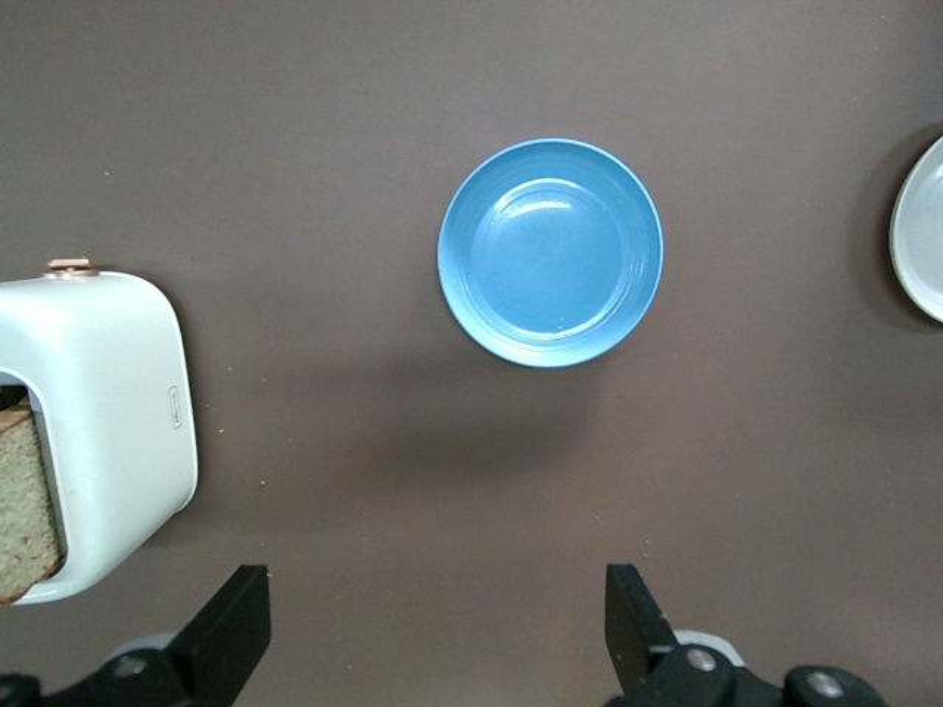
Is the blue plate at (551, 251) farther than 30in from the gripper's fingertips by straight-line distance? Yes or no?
No
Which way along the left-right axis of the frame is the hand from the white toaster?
right
